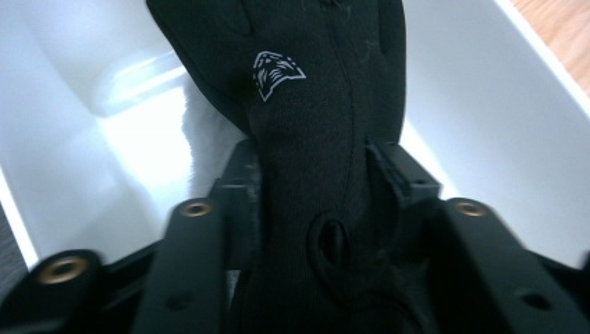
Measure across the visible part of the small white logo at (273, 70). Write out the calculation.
Physical size ≈ 1.3 cm
Edge pixels: (263, 51), (281, 83)
Size in the image = √((281 - 263)² + (83 - 51)²) = 37 px
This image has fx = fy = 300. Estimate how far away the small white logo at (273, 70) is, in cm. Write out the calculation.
Distance = focal length × physical size / size in the image = 300 × 1.3 / 37 = 10.5 cm
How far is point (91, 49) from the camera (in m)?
0.186
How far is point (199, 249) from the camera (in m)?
0.061
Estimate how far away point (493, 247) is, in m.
0.063
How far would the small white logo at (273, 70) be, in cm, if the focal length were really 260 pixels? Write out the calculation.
Distance = focal length × physical size / size in the image = 260 × 1.3 / 37 = 9.1 cm
